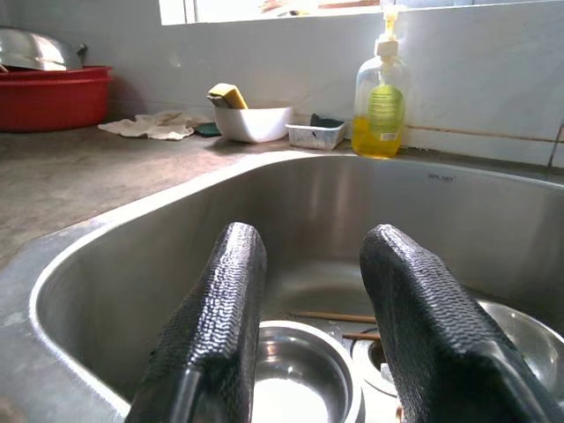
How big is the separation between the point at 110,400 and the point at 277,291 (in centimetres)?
37.1

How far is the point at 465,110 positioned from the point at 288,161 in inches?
9.93

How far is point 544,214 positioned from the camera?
1.357 feet

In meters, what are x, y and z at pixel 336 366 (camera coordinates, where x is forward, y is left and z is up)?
(0.387, -0.058, -0.170)

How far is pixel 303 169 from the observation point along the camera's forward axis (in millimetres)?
508

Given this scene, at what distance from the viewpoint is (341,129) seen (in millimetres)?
537

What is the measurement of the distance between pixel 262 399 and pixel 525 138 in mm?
451

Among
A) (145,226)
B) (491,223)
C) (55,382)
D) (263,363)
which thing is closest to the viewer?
(55,382)

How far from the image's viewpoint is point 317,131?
0.524m

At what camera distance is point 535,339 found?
38.4cm

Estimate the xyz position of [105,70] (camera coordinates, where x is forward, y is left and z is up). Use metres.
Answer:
(0.726, 0.360, 0.279)

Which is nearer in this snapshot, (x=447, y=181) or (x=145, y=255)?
(x=145, y=255)

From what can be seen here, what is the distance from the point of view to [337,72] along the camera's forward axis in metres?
0.565

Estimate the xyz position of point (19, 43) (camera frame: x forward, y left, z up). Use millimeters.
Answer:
(658, 481, 302)

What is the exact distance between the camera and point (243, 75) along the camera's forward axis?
2.175 ft

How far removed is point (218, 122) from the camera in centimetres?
57.9

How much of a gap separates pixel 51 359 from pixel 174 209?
8.06 inches

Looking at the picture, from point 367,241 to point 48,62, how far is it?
79.2 cm

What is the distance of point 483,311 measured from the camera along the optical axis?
6.4 cm

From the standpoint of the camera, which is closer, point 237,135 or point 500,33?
point 500,33

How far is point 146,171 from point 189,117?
295mm

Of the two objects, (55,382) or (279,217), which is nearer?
(55,382)

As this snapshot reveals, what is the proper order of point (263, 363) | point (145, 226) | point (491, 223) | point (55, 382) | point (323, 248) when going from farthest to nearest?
1. point (323, 248)
2. point (491, 223)
3. point (263, 363)
4. point (145, 226)
5. point (55, 382)
